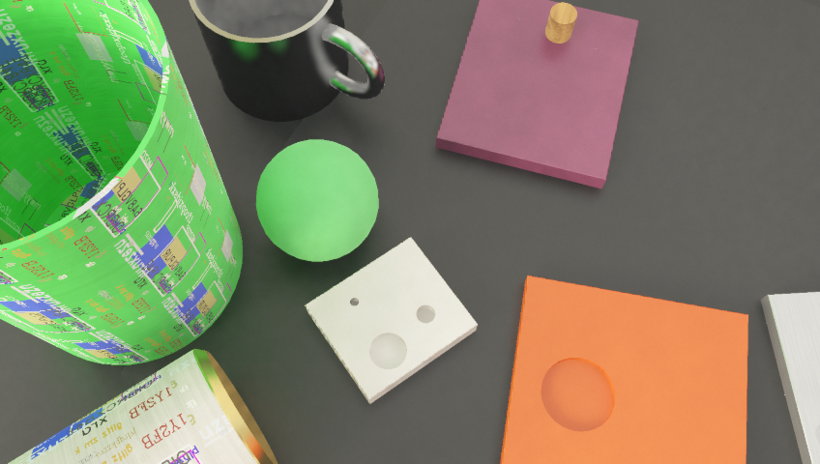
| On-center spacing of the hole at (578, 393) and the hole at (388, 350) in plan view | 10cm |
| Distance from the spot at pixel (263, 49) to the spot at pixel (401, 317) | 16cm |
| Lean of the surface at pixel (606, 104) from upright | 90° |
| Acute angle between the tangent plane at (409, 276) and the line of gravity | 90° |
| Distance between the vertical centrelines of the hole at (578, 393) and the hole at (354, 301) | 13cm |
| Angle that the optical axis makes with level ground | 67° |
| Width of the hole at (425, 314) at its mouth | 1cm |
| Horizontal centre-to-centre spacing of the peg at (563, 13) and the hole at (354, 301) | 22cm |
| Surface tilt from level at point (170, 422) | 4° |
